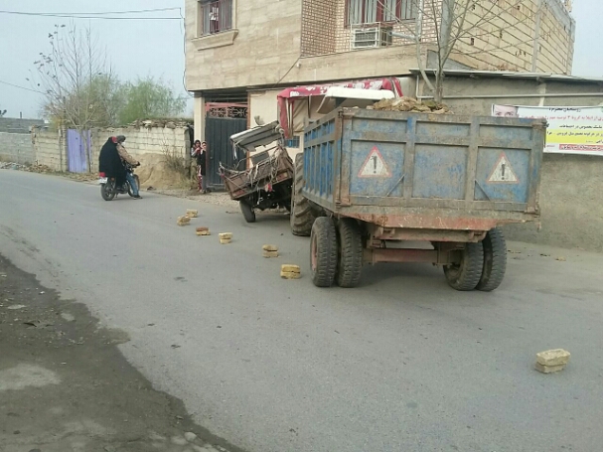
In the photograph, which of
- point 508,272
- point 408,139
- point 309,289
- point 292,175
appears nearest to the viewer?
point 408,139

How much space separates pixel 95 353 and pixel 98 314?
3.70 feet

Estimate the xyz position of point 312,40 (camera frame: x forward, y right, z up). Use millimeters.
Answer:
(16156, 311, 5286)

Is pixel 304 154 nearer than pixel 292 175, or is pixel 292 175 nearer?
pixel 304 154

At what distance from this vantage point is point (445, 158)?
5906 millimetres

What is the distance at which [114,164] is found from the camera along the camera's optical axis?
16.2 meters

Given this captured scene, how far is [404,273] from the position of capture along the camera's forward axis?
312 inches

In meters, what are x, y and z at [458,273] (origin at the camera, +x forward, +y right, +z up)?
(6.92, 1.91, -0.58)

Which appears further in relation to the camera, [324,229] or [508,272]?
[508,272]

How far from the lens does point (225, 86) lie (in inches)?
752

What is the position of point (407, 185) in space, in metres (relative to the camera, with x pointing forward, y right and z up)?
(5.87, 1.10, 0.42)

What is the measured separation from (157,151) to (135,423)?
21204 millimetres

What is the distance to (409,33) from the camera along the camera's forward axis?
1377cm

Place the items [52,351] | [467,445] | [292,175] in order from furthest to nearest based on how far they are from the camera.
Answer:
[292,175] > [52,351] > [467,445]

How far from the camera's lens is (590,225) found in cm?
988

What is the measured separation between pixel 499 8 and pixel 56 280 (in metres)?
12.5

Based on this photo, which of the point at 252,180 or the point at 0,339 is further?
the point at 252,180

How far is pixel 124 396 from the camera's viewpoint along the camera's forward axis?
394cm

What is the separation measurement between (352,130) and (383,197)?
757 mm

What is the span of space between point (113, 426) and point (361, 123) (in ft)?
12.0

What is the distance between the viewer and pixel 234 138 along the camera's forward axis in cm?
1238

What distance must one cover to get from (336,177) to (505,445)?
3186mm

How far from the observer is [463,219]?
5852 millimetres
